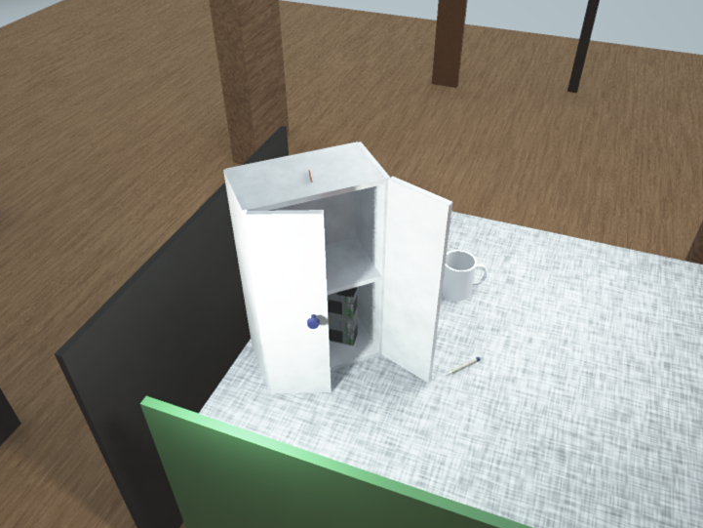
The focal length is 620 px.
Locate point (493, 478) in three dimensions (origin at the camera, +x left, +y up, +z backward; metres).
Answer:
(-0.296, -0.446, -1.284)

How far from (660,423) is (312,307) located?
828 millimetres

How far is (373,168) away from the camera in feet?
4.07

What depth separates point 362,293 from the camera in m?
1.55

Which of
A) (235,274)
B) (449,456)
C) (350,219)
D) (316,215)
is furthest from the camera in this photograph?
(235,274)

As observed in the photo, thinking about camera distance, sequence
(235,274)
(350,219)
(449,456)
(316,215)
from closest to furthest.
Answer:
1. (316,215)
2. (449,456)
3. (350,219)
4. (235,274)

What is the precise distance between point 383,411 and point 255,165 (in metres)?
0.62

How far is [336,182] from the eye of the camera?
1.20 m

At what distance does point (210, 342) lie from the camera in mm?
1909

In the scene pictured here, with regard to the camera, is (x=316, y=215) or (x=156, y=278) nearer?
(x=316, y=215)

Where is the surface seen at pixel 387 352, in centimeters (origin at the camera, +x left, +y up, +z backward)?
(-8.9, -21.8, -152.2)

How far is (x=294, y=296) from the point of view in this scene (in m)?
1.25

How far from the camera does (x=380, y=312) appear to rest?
1.45 m

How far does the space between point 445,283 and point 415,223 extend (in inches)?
19.25

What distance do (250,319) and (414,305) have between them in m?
0.40

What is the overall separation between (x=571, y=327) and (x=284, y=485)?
862mm

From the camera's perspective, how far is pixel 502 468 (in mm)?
1301

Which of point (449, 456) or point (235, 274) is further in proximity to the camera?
point (235, 274)

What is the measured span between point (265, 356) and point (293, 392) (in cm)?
12.7

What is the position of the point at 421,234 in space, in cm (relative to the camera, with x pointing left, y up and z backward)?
(-13.9, 5.8, -123.0)

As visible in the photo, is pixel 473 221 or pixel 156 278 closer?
pixel 156 278

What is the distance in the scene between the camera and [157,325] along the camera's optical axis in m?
1.61

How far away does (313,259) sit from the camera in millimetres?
1191
